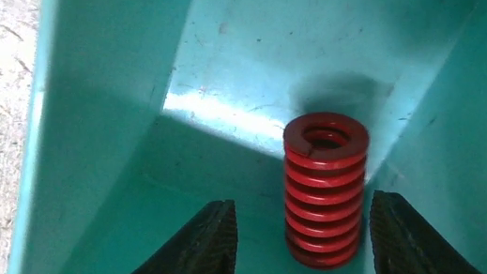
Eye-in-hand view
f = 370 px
### Give the depth of the spring relative to the camera.
[A] 7.2 inches
[B] 3.1 inches
[C] 4.8 inches
[D] 2.1 inches
C

### how long is the spring
[A] 2.4 inches
[B] 1.2 inches
A

### need width of the spring
[A] 0.6 inches
[B] 1.1 inches
[C] 0.3 inches
B

